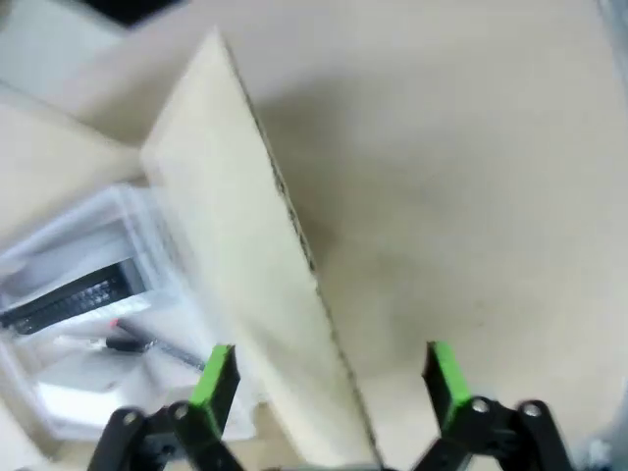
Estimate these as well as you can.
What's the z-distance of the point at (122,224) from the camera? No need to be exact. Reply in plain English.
It's roughly 12 inches from the lens.
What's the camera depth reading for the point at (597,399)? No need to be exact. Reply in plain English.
12 inches from the camera.
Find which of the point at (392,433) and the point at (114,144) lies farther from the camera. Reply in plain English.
The point at (392,433) is further away.
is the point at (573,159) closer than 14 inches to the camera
yes
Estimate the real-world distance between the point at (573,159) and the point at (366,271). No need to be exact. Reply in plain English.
Best guess: 8 inches.
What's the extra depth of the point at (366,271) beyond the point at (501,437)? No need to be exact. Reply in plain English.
Estimated 8 inches.
